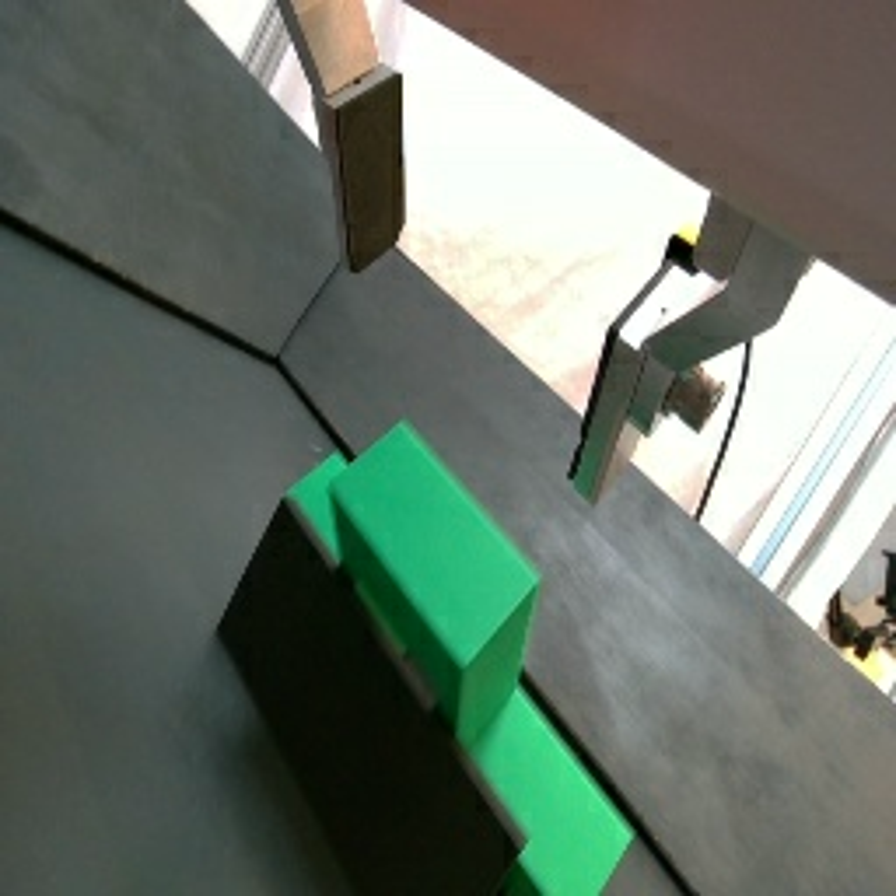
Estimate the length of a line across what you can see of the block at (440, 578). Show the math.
Physical span ≈ 4.2 cm
Edge pixels: (385, 616), (504, 536)
Span in the image = √((504 − 385)² + (616 − 536)²) = 143 px
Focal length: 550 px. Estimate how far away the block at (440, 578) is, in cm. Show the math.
Distance from the camera = focal length × physical span / span in the image = 550 × 4.2 / 143 = 16.2 cm
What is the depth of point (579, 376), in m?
0.605
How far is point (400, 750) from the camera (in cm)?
16.7
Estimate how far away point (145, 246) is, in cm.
41.3
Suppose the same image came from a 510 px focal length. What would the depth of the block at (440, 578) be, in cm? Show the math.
Distance from the camera = focal length × physical span / span in the image = 510 × 4.2 / 143 = 15.0 cm
